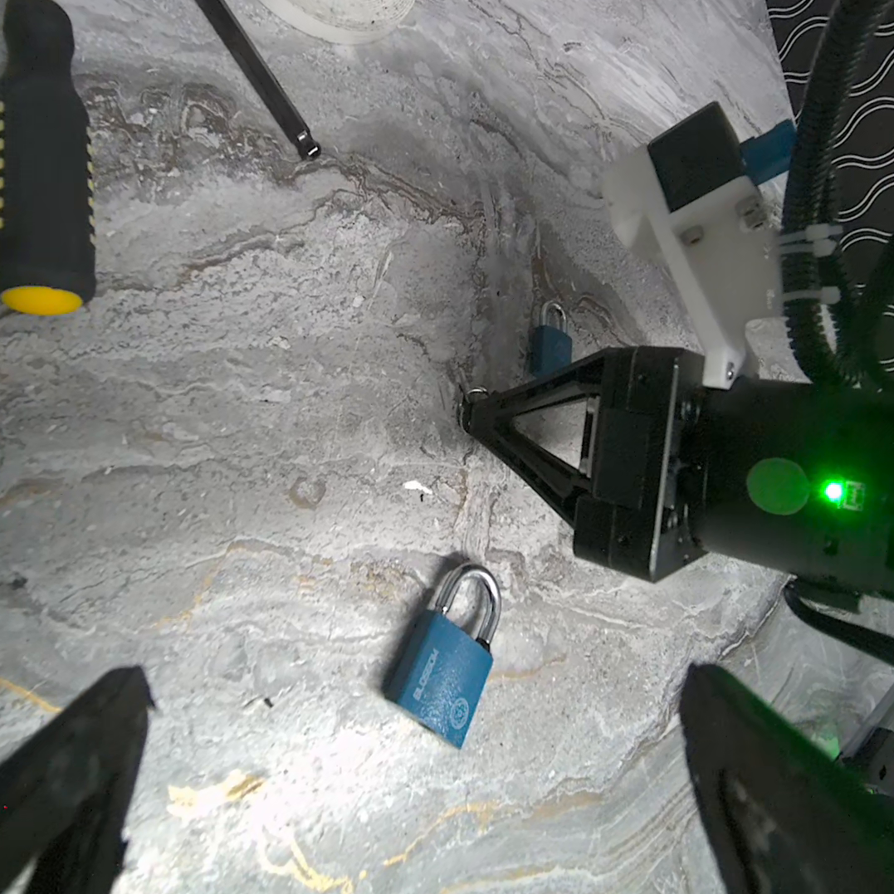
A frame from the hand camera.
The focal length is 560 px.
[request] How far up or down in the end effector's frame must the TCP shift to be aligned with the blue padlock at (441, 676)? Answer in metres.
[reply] down 0.100 metres
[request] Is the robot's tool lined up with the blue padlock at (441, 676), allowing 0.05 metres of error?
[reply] no
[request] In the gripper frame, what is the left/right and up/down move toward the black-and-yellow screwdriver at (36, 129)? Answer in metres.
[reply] left 0.104 metres; up 0.077 metres
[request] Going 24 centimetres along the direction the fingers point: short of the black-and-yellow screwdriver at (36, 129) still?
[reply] no
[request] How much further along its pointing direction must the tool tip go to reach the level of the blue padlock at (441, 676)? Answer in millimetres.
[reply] 81 millimetres
